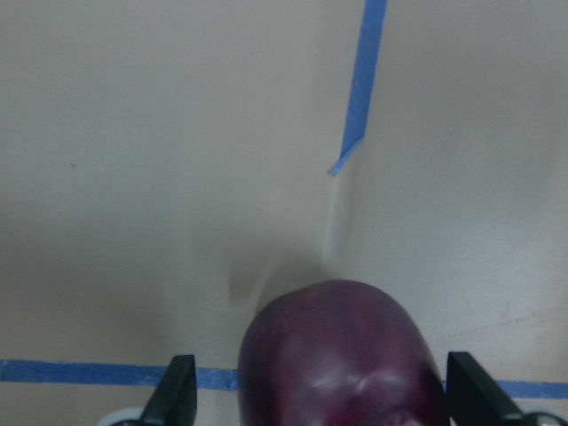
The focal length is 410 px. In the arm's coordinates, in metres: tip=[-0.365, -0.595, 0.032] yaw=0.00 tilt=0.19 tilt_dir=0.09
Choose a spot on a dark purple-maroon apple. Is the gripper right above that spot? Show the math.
Dark purple-maroon apple: at (342, 356)
Where the gripper would land: (318, 362)
Error right in the image ≈ 0.003 m
Error up in the image ≈ 0.012 m
Image right, in the arm's axes = (cos(yaw), sin(yaw)) = (cos(0.00), sin(0.00)) = (1.000, 0.000)
Image up, in the arm's axes = (-sin(yaw), cos(yaw)) = (0.000, 1.000)
Move = error right × image right + error up × image up = 0.003 × (1.000, 0.000) + 0.012 × (0.000, 1.000) = (0.003, 0.012) m
Target = tip + move = (-0.365, -0.595) + (0.003, 0.012) = (-0.362, -0.583) m
Distance to move = √(0.003² + 0.012²) = 0.012 m
Lined up (within 0.02 m)? 0.012 < 0.02, so yes
